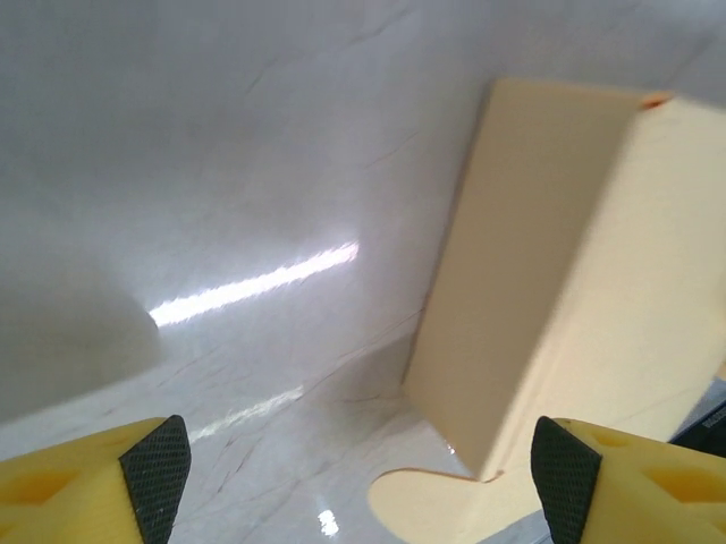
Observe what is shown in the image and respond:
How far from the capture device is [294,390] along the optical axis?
0.420 ft

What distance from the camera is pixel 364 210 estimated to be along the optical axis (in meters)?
0.11

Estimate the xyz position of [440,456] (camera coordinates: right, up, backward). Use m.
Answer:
(0.036, -0.078, -0.189)

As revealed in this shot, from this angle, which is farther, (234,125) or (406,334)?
(406,334)

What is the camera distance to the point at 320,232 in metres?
0.11

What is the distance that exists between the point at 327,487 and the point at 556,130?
13.6cm

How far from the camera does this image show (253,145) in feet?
0.30

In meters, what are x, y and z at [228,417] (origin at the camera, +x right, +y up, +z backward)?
(-0.035, -0.039, -0.121)

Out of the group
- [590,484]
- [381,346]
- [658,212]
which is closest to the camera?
[590,484]

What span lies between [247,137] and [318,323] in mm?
53

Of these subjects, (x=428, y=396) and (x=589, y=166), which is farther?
(x=428, y=396)

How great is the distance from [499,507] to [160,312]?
0.386 feet

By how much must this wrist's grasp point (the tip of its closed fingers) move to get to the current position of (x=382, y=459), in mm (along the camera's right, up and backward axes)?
(9, -35, -75)

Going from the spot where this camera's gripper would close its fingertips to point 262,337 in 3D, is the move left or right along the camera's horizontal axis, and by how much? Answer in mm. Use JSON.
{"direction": "left", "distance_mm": 25}

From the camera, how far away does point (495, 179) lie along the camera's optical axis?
4.41 inches

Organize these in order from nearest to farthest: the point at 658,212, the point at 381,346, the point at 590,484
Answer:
the point at 590,484
the point at 658,212
the point at 381,346

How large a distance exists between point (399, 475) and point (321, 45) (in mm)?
114

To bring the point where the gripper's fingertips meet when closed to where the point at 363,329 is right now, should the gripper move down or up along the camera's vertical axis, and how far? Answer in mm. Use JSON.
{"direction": "up", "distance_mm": 19}

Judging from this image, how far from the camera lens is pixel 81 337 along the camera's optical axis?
0.09m

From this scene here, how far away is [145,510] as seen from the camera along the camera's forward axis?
0.08 meters

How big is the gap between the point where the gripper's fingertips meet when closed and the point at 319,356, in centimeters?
3.8

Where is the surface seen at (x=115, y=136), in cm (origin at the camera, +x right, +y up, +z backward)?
(-4.2, 2.4, -7.8)

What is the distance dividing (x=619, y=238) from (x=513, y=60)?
0.05 metres

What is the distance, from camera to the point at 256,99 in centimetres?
8.6

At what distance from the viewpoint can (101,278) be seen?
8.8 centimetres

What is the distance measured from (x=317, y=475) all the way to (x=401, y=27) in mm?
137
